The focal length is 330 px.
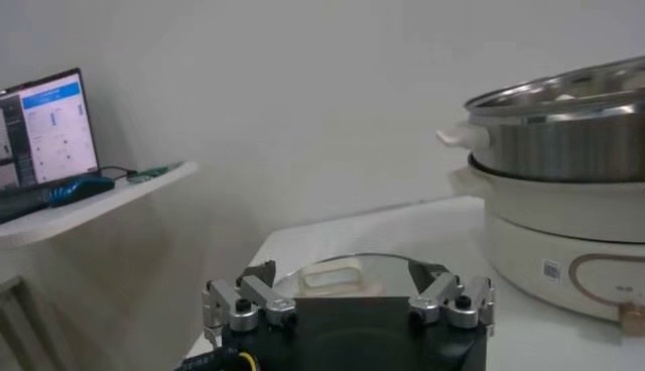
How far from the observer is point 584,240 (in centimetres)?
30.5

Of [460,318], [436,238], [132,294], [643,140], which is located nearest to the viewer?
[460,318]

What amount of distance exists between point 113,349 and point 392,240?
1.016m

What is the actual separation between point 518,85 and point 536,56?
201 millimetres

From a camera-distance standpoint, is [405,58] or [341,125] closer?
[405,58]

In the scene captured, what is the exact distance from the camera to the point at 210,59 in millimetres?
739

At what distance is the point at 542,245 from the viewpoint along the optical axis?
13.12 inches

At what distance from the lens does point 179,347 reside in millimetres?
1007

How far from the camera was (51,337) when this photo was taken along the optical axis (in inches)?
43.35

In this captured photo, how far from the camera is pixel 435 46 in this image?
649 millimetres

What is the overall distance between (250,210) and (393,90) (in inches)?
17.23

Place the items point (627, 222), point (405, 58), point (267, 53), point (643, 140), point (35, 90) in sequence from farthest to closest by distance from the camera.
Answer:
point (35, 90) > point (267, 53) > point (405, 58) > point (627, 222) > point (643, 140)

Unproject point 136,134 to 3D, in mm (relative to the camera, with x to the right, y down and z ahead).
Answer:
(-465, -140, 826)

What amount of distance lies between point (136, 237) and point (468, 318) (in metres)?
0.966

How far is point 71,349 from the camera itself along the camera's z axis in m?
1.101

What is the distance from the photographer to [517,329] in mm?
336

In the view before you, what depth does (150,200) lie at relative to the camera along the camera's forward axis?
873 mm

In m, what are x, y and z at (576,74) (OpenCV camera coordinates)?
(0.361, -0.166, 0.467)

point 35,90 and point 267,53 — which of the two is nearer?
point 267,53

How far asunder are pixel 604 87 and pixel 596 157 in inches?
10.69

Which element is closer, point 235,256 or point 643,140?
point 643,140

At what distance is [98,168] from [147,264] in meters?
0.320

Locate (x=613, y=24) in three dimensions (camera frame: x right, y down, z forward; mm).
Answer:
(515, -294, 586)
